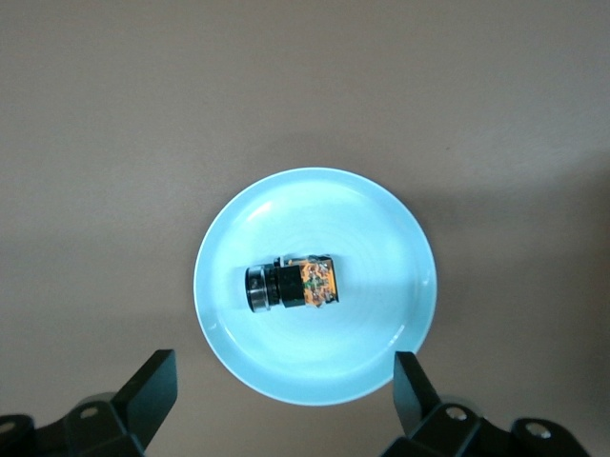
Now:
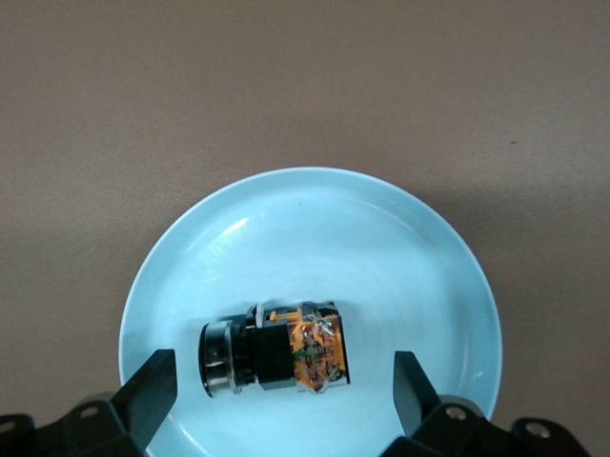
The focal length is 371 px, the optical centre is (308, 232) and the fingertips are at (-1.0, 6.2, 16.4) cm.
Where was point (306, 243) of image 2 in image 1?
[311, 216]
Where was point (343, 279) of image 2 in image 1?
[336, 240]
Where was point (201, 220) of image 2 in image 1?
[242, 203]
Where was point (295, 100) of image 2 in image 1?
[303, 122]
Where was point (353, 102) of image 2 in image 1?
[341, 123]
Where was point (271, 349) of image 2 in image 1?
[289, 281]
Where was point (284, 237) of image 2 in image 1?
[297, 212]
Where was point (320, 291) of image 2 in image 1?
[320, 248]
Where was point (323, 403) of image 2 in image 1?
[322, 314]
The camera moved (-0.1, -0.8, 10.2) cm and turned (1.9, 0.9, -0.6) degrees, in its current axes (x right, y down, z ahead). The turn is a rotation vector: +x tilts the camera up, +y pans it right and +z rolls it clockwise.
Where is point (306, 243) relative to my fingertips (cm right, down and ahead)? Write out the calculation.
In image 1: (311, 216)
Lens distortion: small, but the shift is too small to rely on once the turn is undone
Depth ≈ 18.7 cm
Right of the camera = (x − centre x) × depth / focal length = (306 − 308) × 18.7 / 371 = -0.1 cm
Down from the camera = (y − centre y) × depth / focal length = (243 − 232) × 18.7 / 371 = 0.6 cm
Offset = (right, down, depth) − fingertips = (-0.1, 0.6, 18.7) − (-1.0, 6.2, 16.4) = (0.9, -5.6, 2.3) cm
Would the fingertips close on that exact spot? no
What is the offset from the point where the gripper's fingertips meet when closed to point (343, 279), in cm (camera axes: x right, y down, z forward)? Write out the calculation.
In image 1: (336, 240)
Lens distortion: small
Corrected for the turn = (336, 240) rotated by (-1.9, -0.9, 0.6) degrees = (330, 253)
Shift in y = 253 − 279 = -26 px
Pixels from centre = 253 − 232 = 21 px
Depth = (focal length × move down − pixels from centre × move ahead) / shift = (371 × (-0.8) − 21 × 10.2) / (-26) = (-296.8 − 214.2) / (-26) = -511 / (-26) = 19.7 cm
Right of the camera = (x − centre x) × depth / focal length = (343 − 308) × 19.7 / 371 = 1.9 cm
Down from the camera = (y − centre y) × depth / focal length = (279 − 232) × 19.7 / 371 = 2.5 cm
Offset = (right, down, depth) − fingertips = (1.9, 2.5, 19.7) − (-1.0, 6.2, 16.4) = (2.9, -3.7, 3.3) cm
Would the fingertips close on that exact spot? no
